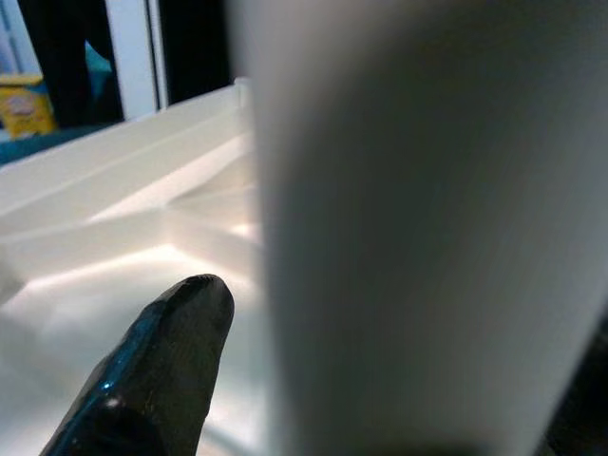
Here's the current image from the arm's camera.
Operator: What distance is the surface at (149, 435) from the camera at? Measure in cm.
Robot: 6.0 cm
Operator: From where this photo was taken, how far away is the leg at (418, 229)? Measure in cm.
Robot: 4.0 cm
Operator: Tell me the distance between the camera and the surface at (561, 75). Measure in cm.
Robot: 4.7 cm
Operator: What's the z-distance of the surface at (347, 60) from the camera? Measure in cm.
Robot: 3.6 cm
Operator: What is the true 3D distance from the leg at (418, 229) to the surface at (485, 155)? Measure in cm.
Robot: 1.0 cm
Operator: Please tell me the depth of the surface at (446, 162) as seen from the camera. Measure in cm.
Robot: 3.8 cm
Operator: Report the point-to-point distance between the surface at (446, 162) and the surface at (561, 75). Measure in cm.
Robot: 2.3 cm
Operator: 9 cm: is the surface at (519, 87) farther than that from the camera? Answer yes or no.
Robot: no
